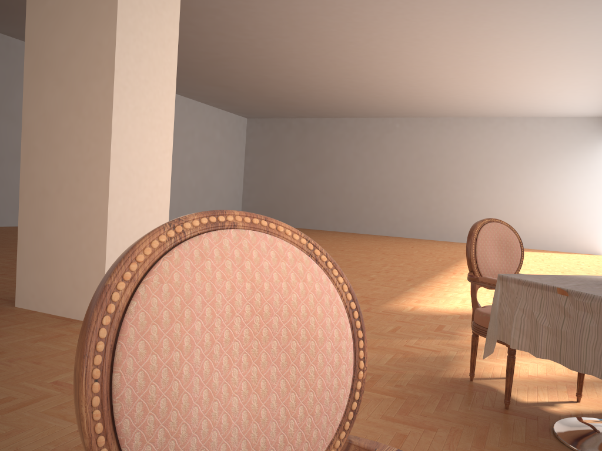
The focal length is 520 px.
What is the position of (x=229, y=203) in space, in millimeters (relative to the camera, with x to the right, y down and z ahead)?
(-2639, -1049, 19261)

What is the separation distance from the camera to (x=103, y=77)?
3581 millimetres

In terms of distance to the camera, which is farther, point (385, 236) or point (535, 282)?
point (385, 236)

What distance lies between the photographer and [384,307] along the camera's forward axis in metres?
4.98

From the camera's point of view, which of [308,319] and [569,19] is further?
[569,19]

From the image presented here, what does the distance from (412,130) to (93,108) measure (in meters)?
14.8

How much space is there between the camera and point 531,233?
1589 cm

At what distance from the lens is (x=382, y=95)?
46.6ft

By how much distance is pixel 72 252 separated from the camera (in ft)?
12.3

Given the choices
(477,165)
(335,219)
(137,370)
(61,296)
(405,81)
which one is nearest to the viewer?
(137,370)

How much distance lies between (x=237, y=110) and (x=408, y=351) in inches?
621

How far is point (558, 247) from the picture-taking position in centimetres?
1560

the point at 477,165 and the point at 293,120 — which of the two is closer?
the point at 477,165

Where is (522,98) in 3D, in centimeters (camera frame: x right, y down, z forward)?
(572, -344, 1348)

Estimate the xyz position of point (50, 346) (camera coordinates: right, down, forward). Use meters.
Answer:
(-1.48, 0.68, 3.08)

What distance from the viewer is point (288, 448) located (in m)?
0.66

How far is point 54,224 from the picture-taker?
12.5ft

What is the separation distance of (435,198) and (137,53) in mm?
14448

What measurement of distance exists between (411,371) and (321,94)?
40.8ft

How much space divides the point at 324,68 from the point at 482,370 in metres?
9.73

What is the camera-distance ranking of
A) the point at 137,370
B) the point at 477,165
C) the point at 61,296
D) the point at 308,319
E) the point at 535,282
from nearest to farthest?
1. the point at 137,370
2. the point at 308,319
3. the point at 535,282
4. the point at 61,296
5. the point at 477,165

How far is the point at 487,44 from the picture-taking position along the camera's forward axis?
30.7 feet

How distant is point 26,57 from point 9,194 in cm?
849
